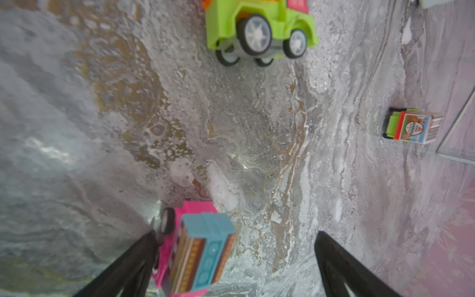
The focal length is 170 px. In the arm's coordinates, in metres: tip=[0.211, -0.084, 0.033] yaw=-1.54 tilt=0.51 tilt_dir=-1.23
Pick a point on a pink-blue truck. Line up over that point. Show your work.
Pink-blue truck: pixel (197, 252)
Spot straight below the gripper: (220, 214)
Gap right in the image ≈ -0.023 m
Gap up in the image ≈ 0.012 m, after correcting for the viewing angle (in raw pixels, the point is below the landing spot)
Image right, in the arm's axes = (cos(yaw), sin(yaw)) = (cos(-1.54), sin(-1.54)) = (0.031, -1.000)
Image up, in the arm's axes = (-sin(yaw), cos(yaw)) = (1.000, 0.031)
Move = gap right · image right + gap up · image up = -0.023 · (0.031, -1.000) + 0.012 · (1.000, 0.031) = (0.011, 0.023) m
Goal = tip + move = (0.211, -0.084) + (0.011, 0.023) = (0.222, -0.061) m
Distance to move = √(0.011² + 0.023²) = 0.025 m
Lined up already (within 0.02 m)? 0.025 ≥ 0.02, so no
